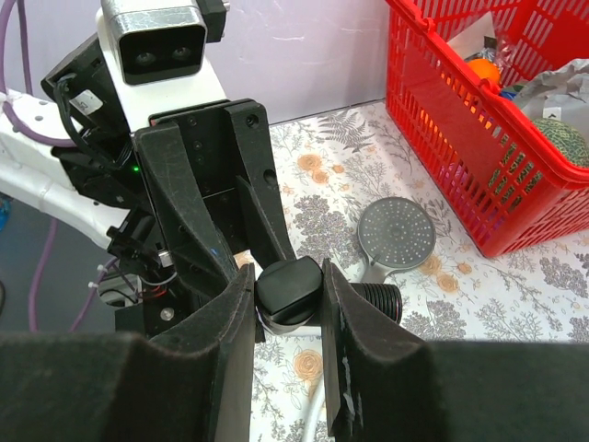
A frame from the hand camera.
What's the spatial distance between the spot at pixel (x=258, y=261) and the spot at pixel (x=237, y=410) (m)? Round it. 0.15
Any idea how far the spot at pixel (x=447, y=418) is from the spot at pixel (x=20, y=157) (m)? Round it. 0.42
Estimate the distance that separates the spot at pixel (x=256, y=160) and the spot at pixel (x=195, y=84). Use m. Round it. 0.06
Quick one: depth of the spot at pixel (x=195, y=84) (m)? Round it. 0.21
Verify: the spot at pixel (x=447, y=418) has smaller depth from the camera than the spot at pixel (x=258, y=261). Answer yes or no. yes
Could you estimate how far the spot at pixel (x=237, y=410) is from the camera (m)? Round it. 0.09
